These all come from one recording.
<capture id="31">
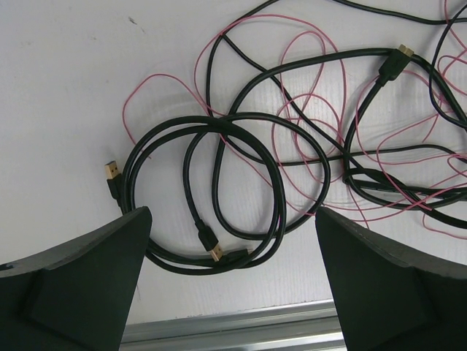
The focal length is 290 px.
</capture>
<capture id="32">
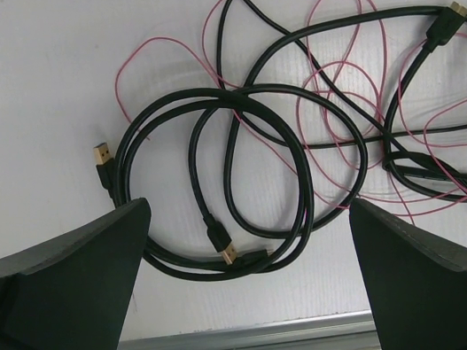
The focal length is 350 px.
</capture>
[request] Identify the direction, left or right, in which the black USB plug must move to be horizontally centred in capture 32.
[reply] left
